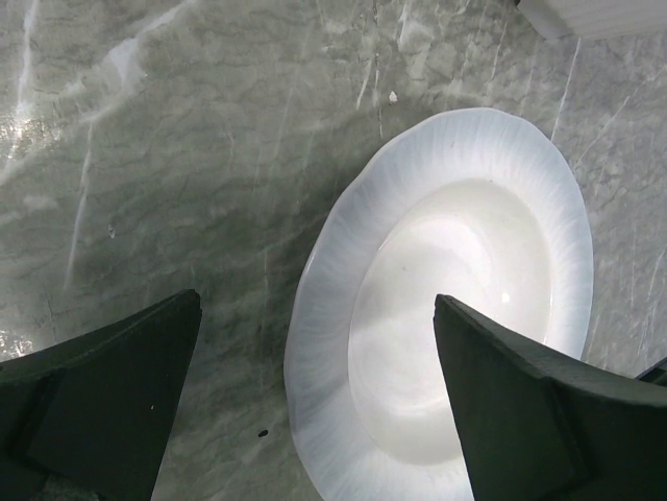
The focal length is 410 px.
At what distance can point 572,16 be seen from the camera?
22.2 centimetres

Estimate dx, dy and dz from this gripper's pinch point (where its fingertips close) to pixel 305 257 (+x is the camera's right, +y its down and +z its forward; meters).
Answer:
(-0.006, -0.016, 0.041)

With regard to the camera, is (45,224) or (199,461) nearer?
(45,224)

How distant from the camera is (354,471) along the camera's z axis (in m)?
0.173

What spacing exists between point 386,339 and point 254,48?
0.149 meters

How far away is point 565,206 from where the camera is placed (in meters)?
0.228

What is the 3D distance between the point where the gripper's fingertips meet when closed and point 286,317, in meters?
0.045

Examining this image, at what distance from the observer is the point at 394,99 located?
0.205 m

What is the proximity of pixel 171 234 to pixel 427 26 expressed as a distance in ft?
0.543

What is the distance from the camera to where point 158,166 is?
15.3cm

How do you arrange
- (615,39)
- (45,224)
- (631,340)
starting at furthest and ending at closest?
(631,340)
(615,39)
(45,224)

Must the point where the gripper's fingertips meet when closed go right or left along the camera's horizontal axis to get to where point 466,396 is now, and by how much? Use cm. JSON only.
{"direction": "right", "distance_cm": 4.3}

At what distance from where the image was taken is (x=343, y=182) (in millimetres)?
196

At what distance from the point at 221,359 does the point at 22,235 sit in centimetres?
8.6

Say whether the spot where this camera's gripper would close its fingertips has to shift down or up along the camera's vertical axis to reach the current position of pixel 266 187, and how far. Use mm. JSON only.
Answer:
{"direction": "up", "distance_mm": 46}

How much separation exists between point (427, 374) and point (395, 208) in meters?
0.115

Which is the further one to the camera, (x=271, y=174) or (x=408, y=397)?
(x=408, y=397)

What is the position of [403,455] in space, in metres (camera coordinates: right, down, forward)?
(0.035, 0.099, 0.198)

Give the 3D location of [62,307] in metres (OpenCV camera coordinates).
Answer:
(-0.095, 0.019, 0.142)

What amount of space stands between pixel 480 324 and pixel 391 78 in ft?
0.462

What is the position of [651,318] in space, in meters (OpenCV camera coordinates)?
(0.322, 0.066, 0.406)

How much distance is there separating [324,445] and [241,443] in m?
0.048

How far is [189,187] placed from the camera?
159mm

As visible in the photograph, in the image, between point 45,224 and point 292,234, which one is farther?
point 292,234

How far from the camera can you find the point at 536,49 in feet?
0.846

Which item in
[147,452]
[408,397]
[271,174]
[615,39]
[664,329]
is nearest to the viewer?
[147,452]

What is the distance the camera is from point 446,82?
0.222m
